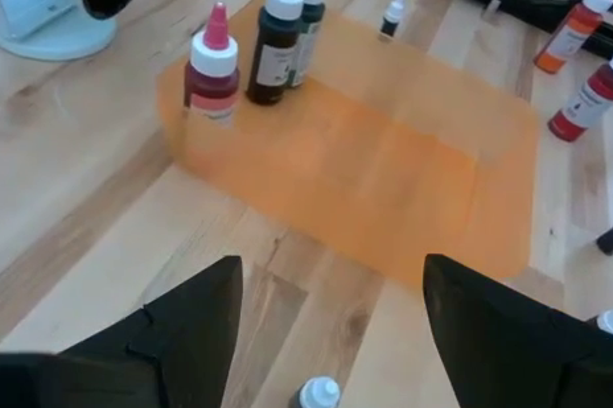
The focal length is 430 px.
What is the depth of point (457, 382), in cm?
8.8
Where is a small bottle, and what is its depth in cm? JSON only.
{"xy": [609, 83], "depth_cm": 40.6}
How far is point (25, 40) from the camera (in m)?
0.342
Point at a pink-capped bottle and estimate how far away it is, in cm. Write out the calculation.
Pixel: (210, 78)
Opposite edges: (209, 118), (216, 4)
Span in pixels = sqrt((216 - 209)^2 + (118 - 4)^2) = 114 px
Actual span ≈ 6.8 cm
Distance from the camera = focal length * actual span / span in pixels = 430 * 6.8 / 114 = 25.6 cm
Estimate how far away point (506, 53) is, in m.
0.548
